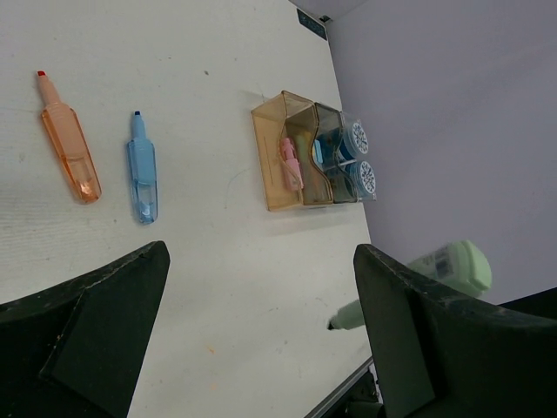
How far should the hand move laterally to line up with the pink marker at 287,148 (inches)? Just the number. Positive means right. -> +1
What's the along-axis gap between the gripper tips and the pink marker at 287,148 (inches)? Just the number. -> 13
